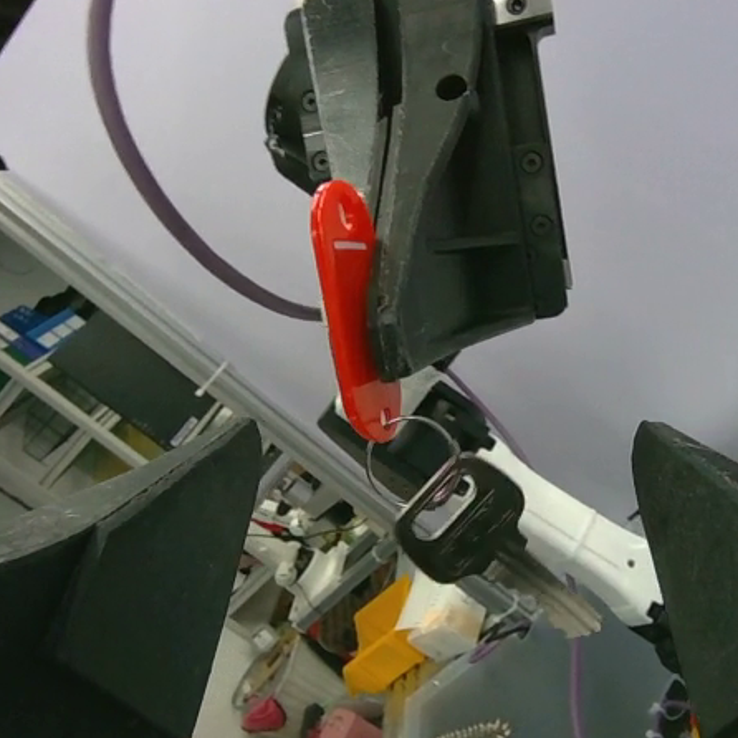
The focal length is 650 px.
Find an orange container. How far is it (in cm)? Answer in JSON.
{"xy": [386, 654], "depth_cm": 102.0}
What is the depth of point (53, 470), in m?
2.741
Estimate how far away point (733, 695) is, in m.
0.096
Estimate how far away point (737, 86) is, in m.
0.688
